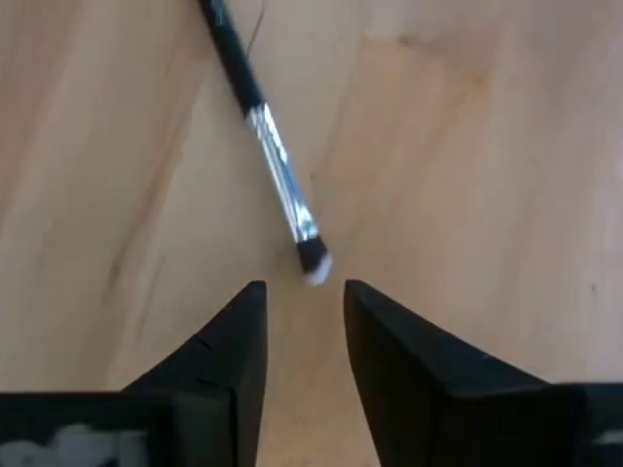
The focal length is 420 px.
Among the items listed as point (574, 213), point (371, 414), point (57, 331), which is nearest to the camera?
point (371, 414)

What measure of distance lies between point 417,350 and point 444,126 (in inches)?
3.41

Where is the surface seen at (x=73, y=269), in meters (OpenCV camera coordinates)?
(-0.070, 0.010, 0.118)

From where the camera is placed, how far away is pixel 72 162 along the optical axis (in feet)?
0.397

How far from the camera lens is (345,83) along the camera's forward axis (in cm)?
13.3

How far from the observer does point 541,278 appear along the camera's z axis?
13.3 centimetres

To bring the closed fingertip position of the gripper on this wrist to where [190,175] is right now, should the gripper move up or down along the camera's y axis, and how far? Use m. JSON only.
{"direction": "up", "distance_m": 0.035}

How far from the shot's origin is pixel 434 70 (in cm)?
13.7

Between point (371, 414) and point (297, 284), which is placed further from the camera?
point (297, 284)

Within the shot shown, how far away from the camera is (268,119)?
12.9cm

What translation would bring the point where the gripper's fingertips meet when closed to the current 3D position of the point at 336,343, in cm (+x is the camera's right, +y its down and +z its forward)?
(0.7, 1.4, 1.4)

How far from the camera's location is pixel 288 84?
0.431 ft

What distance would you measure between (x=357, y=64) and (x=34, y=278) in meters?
0.118

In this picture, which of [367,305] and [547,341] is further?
[547,341]

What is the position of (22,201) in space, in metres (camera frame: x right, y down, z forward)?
(-0.086, -0.010, 0.118)

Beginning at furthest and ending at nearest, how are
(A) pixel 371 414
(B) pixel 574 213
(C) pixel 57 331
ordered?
(B) pixel 574 213, (C) pixel 57 331, (A) pixel 371 414

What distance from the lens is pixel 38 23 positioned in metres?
0.125

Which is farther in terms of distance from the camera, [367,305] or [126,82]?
[126,82]

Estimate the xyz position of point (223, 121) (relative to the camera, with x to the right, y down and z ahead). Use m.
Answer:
(-0.027, -0.035, 0.128)

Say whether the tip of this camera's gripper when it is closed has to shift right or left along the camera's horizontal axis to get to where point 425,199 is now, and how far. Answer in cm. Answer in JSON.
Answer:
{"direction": "right", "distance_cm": 3.4}

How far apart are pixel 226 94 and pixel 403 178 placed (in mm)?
60

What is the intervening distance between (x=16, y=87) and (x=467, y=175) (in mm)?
142

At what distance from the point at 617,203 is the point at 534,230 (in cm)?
2.8

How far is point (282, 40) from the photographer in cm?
13.3

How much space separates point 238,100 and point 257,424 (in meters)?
0.091

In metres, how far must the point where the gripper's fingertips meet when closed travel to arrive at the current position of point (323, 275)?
0.017

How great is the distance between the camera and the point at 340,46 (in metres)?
0.135
